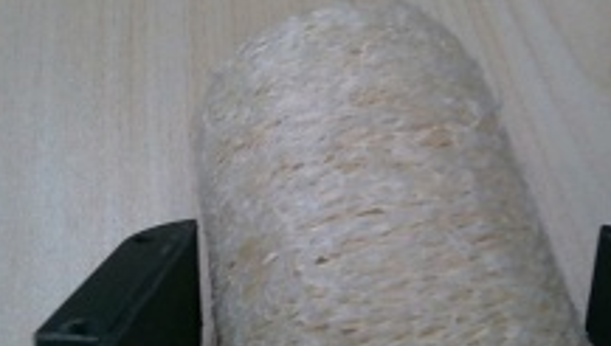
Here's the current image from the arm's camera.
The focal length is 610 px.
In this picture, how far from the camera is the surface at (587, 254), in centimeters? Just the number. 11.2
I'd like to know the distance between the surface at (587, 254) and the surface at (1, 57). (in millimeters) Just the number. 131
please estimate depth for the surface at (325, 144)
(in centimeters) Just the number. 7.4
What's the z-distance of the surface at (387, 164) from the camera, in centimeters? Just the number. 7.2
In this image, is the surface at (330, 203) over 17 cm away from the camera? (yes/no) no
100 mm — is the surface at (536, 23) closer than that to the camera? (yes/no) no
